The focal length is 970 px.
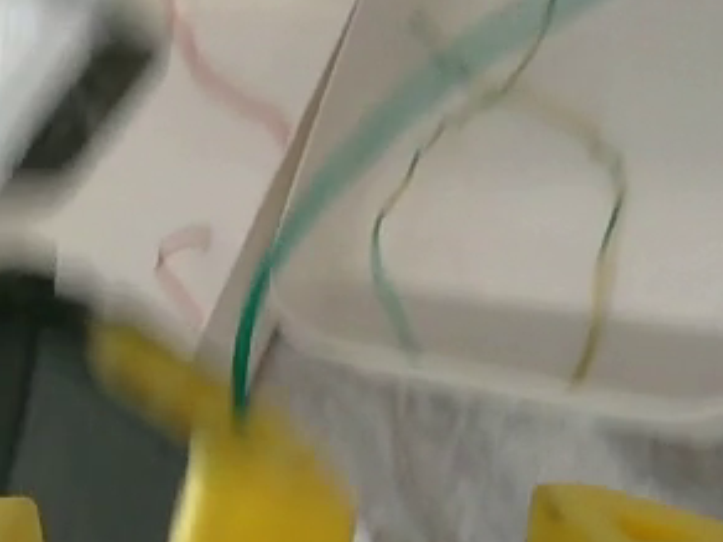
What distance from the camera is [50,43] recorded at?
6.35 inches

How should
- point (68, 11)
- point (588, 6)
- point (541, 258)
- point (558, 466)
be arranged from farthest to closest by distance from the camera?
point (588, 6)
point (541, 258)
point (558, 466)
point (68, 11)

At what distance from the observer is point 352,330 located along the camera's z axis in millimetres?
522

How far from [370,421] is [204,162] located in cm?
23.0

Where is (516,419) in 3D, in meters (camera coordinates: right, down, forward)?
(0.075, 0.072, 0.496)

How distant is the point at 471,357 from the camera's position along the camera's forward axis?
51.5 centimetres

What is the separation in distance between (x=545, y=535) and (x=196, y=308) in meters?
0.53

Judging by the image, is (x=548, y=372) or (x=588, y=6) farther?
(x=588, y=6)

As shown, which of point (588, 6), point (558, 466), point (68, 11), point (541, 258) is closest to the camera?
point (68, 11)

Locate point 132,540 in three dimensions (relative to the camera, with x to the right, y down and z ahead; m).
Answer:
(-0.039, 0.046, 0.167)

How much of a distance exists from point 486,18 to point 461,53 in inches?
1.09

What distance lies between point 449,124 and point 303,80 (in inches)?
4.77

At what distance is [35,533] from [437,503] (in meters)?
0.42

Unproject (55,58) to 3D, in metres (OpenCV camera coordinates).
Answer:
(-0.053, -0.037, 0.162)

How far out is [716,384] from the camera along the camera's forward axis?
0.46m

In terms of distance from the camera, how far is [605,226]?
0.51 m

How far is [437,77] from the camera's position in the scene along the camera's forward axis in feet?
1.96

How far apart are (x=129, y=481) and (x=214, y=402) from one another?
3.1 centimetres

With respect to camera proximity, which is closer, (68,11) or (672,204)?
(68,11)

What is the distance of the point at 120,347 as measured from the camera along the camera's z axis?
0.19 meters

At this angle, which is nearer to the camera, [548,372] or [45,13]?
[45,13]

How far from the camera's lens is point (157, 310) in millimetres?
621

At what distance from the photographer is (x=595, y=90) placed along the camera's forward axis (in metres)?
0.55
